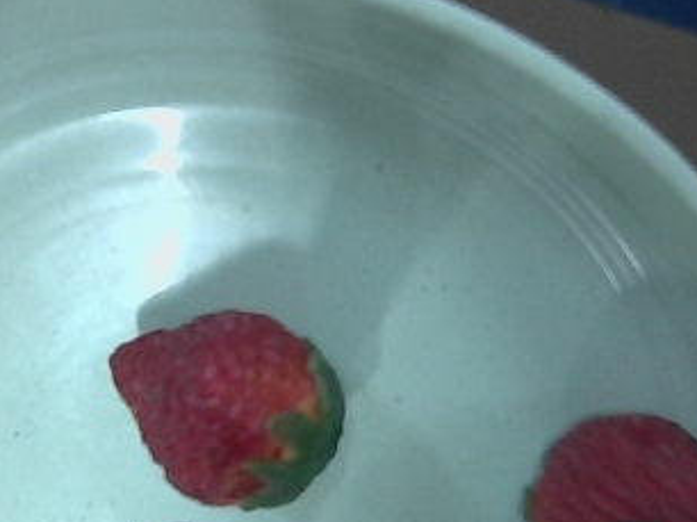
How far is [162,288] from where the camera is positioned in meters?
0.178

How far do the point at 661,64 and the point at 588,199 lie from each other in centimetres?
2.3

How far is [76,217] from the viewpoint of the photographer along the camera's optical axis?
172 millimetres

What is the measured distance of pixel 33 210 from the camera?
171mm

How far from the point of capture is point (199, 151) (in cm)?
16.3

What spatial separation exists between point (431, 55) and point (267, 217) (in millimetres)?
42

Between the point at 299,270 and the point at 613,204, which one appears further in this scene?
the point at 299,270

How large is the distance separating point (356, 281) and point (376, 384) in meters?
0.021

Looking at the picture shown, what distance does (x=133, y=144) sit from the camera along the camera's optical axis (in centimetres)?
16.3

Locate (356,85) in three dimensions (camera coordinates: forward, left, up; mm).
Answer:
(150, -1, 24)

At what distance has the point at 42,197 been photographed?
0.170 meters

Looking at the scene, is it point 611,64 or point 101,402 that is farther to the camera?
point 101,402

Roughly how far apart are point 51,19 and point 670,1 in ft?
0.280

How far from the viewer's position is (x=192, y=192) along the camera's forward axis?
0.551 feet

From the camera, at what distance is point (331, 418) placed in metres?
0.172

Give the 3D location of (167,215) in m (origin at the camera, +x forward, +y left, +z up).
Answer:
(0.171, 0.029, 0.007)

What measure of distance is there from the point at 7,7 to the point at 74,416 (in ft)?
0.265

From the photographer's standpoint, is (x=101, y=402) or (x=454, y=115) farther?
(x=101, y=402)

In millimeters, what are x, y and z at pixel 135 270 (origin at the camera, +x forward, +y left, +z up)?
(176, 35, -2)

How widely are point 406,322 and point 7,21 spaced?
0.252 feet

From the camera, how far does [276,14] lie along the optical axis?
0.141 metres
